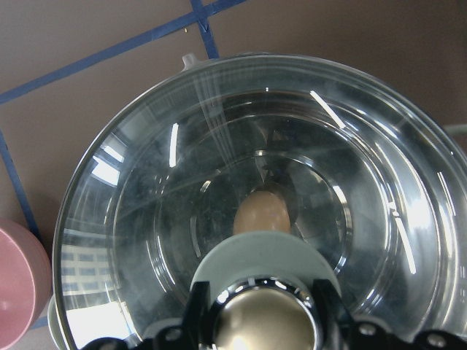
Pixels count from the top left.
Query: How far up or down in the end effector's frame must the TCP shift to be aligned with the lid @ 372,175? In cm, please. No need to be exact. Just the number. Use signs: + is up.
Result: 5
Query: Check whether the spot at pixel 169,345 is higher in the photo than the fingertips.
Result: no
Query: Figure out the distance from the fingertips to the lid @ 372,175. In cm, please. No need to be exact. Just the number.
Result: 13
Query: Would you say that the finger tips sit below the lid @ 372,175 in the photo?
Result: yes
